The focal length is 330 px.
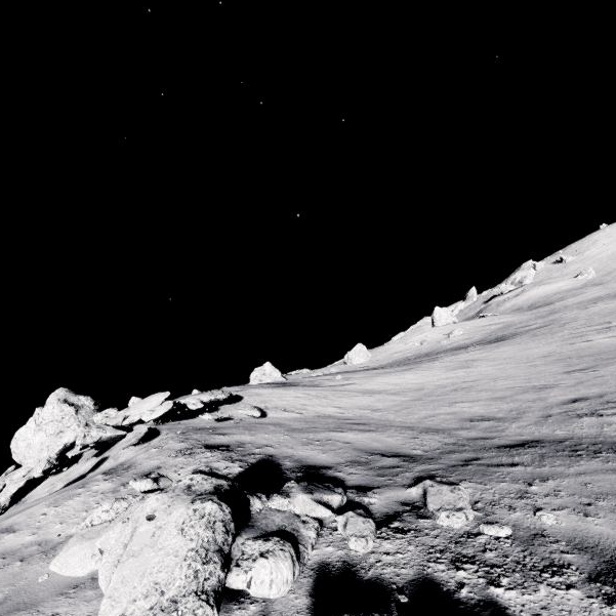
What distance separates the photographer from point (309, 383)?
1999cm

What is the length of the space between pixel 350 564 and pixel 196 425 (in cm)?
768

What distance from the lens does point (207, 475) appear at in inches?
140

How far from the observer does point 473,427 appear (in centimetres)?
877

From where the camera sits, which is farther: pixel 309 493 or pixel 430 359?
pixel 430 359

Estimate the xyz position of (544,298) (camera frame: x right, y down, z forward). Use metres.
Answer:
(53.25, -1.75, 74.01)

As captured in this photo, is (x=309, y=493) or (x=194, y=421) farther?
(x=194, y=421)

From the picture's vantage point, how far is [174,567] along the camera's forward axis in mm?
2307

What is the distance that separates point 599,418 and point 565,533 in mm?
5883

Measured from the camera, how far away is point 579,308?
122 feet

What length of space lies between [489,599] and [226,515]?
2301mm

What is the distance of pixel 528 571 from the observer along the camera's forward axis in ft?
9.66

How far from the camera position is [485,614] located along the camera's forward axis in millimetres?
2565

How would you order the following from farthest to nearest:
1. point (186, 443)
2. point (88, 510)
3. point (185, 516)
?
point (186, 443), point (88, 510), point (185, 516)

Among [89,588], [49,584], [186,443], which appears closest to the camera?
[89,588]

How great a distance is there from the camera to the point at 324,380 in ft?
67.5

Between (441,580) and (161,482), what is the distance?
3.46m

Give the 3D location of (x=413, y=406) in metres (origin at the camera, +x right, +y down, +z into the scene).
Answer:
(3.84, 3.63, 11.91)

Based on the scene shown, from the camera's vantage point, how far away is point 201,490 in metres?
3.20

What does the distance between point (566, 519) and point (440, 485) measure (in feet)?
4.51

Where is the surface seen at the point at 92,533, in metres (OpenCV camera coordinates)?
(-2.08, 2.20, 3.15)

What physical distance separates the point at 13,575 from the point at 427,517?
204 inches

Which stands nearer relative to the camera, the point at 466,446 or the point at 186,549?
the point at 186,549
